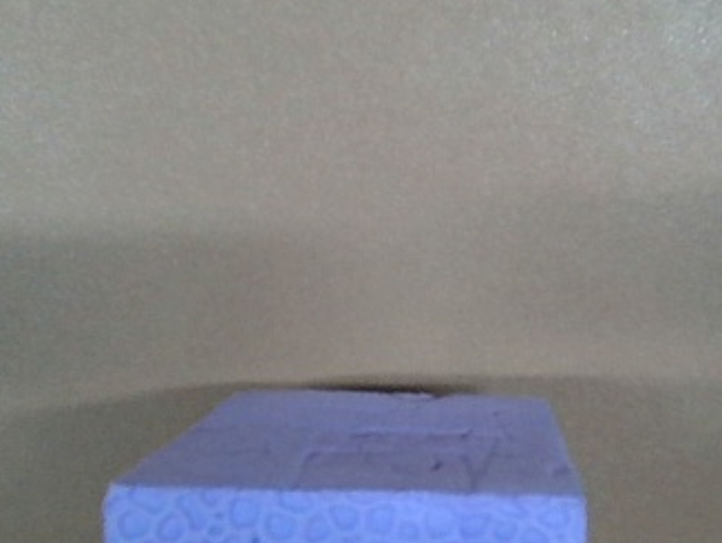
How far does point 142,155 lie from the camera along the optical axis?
0.178 m

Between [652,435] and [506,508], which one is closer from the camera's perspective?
[506,508]

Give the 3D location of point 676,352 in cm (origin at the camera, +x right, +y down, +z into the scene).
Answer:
(6.9, 1.8, 18.2)

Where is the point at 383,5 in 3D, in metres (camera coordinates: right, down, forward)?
(0.005, -0.053, 0.173)

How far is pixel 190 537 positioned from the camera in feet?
0.346

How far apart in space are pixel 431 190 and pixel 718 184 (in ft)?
0.202

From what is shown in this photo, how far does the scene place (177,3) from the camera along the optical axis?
0.173 m

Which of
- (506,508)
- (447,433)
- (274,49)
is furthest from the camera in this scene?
(274,49)

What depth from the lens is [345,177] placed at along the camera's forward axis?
178 mm

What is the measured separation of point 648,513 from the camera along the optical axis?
18.7cm

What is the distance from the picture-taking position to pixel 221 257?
18.0cm

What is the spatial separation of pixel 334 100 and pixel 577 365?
0.076 meters

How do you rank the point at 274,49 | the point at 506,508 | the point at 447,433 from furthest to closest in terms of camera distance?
the point at 274,49, the point at 447,433, the point at 506,508

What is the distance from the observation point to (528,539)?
0.103m

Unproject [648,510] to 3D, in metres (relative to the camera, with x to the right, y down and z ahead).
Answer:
(0.065, 0.054, 0.187)

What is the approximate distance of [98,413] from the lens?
18.5cm

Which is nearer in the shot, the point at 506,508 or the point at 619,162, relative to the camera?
the point at 506,508

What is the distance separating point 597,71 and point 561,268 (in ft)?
0.136

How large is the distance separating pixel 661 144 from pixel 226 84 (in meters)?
0.091

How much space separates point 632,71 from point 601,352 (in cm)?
6.0

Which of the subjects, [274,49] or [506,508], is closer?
[506,508]

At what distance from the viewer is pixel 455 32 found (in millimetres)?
174

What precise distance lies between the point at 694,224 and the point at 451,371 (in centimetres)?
6.1
